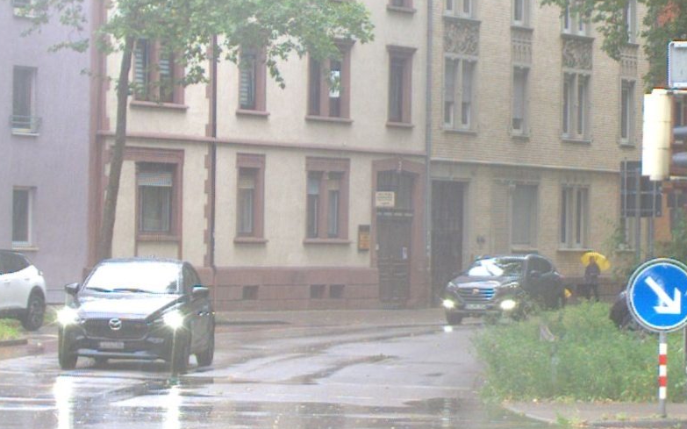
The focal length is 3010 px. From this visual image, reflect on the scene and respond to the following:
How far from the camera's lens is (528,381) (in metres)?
32.8

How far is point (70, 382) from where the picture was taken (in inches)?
1336

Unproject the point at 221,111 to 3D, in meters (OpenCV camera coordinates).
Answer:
(-3.10, -2.60, 76.65)

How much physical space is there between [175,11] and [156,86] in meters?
3.34

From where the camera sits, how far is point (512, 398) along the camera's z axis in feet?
108

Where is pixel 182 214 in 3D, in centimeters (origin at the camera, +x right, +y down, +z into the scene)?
(-410, -1, 7648)

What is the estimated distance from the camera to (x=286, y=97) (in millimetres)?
79512

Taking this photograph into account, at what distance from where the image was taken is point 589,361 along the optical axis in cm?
3256

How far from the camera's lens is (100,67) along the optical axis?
238ft

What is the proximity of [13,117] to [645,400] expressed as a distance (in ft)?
129

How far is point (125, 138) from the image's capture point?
73.2 meters

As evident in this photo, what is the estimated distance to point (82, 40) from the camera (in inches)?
2823

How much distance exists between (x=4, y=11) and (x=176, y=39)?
6.34 metres

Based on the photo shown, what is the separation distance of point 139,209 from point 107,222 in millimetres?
5081

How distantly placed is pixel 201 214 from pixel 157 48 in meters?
10.8

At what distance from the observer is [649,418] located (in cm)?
2748

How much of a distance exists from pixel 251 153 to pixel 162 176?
4.00m

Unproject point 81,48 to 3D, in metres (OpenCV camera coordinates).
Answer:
(-6.26, -3.92, 71.75)
